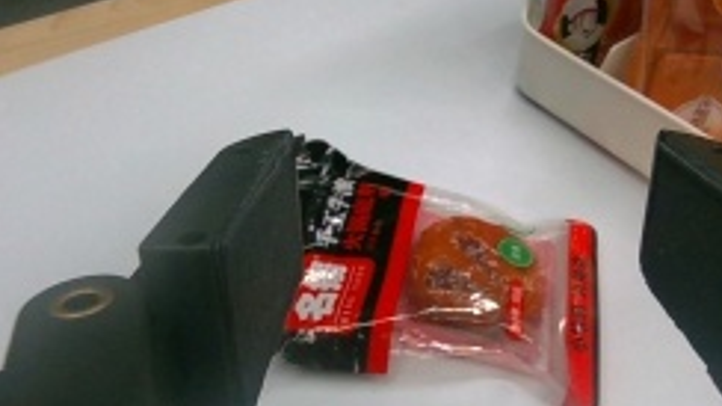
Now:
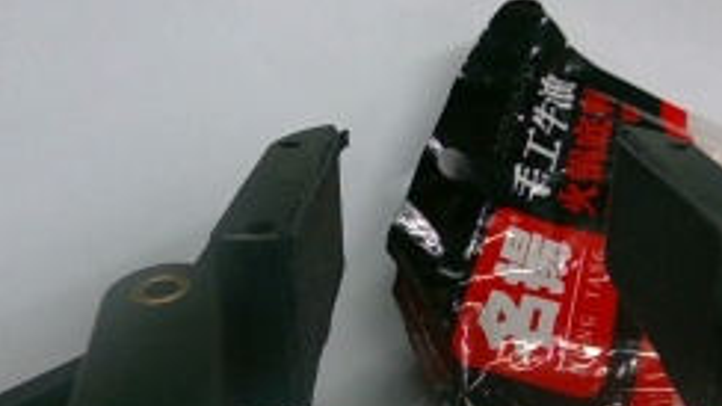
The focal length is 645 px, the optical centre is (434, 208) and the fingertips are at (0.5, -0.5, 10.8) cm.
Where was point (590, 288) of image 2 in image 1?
[355, 285]
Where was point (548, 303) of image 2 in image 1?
[332, 295]
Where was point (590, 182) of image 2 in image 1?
[359, 232]
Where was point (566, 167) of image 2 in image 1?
[348, 226]
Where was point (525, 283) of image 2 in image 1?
[320, 287]
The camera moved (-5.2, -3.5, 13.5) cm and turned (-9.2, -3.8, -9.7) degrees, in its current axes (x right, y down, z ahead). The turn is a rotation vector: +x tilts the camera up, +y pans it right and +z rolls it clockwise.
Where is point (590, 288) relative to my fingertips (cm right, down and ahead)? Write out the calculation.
Match in image 1: (355, 285)
Lens distortion: small
With the camera's turn undone = (355, 285) rotated by (9.2, 3.8, 9.7) degrees = (395, 171)
Parallax in x = 395 - 590 = -195 px
Pixels from centre = 395 - 434 = -39 px
Depth = (focal length × move right - pixels from centre × move ahead) / parallax = (645 × (-5.2) - (-39) × 13.5) / (-195) = (-3354 - (-526.5)) / (-195) = -2827.5 / (-195) = 14.5 cm
Right of the camera = (x - centre x) × depth / focal length = (590 - 434) × 14.5 / 645 = 3.5 cm
Down from the camera = (y - centre y) × depth / focal length = (288 - 208) × 14.5 / 645 = 1.8 cm
From the fingertips = (right, down, depth) - fingertips = (3.5, 1.8, 14.5) - (0.5, -0.5, 10.8) = (3.0, 2.3, 3.7) cm
If I closed now, would that point be between the fingertips? no
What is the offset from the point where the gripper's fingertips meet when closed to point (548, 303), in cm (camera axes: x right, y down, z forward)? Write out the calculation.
Match in image 1: (332, 295)
Lens distortion: small
With the camera's turn undone = (332, 295) rotated by (9.2, 3.8, 9.7) degrees = (372, 177)
Parallax in x = 372 - 548 = -176 px
Pixels from centre = 372 - 434 = -62 px
Depth = (focal length × move right - pixels from centre × move ahead) / parallax = (645 × (-5.2) - (-62) × 13.5) / (-176) = (-3354 - (-837)) / (-176) = -2517 / (-176) = 14.3 cm
Right of the camera = (x - centre x) × depth / focal length = (548 - 434) × 14.3 / 645 = 2.5 cm
Down from the camera = (y - centre y) × depth / focal length = (303 - 208) × 14.3 / 645 = 2.1 cm
From the fingertips = (right, down, depth) - fingertips = (2.5, 2.1, 14.3) - (0.5, -0.5, 10.8) = (2.0, 2.6, 3.5) cm
If I closed now, would that point be between the fingertips? no
